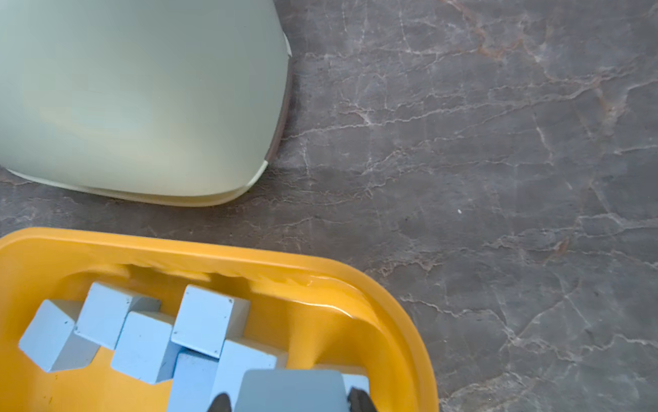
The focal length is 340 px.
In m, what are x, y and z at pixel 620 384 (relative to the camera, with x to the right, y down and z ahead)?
(0.140, 0.081, 0.181)

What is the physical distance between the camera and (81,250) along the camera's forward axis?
0.178 m

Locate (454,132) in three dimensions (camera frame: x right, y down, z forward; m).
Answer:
(0.076, -0.042, 0.223)

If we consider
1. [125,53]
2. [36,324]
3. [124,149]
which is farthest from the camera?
[36,324]

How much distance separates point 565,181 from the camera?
20.9 cm

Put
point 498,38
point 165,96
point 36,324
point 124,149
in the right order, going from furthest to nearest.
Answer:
point 498,38 → point 36,324 → point 124,149 → point 165,96

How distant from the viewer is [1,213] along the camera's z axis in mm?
242

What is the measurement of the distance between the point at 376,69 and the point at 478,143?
80mm

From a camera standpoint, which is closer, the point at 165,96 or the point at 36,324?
the point at 165,96

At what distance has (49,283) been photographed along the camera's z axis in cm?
19.8

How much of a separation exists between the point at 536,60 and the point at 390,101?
0.295 feet

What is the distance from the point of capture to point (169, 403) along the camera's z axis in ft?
0.582

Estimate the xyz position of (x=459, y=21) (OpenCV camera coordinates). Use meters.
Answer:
(0.085, -0.115, 0.243)

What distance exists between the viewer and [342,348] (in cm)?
19.1

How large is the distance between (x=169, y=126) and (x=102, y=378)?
0.170 meters

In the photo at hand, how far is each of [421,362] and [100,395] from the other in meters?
0.200

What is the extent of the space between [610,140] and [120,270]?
305 mm

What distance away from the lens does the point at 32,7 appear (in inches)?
3.09

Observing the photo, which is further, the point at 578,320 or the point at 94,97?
the point at 578,320

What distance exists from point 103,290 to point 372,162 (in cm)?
17.9

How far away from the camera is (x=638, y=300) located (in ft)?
0.625

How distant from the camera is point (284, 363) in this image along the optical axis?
0.185 metres

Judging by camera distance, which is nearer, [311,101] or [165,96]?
[165,96]
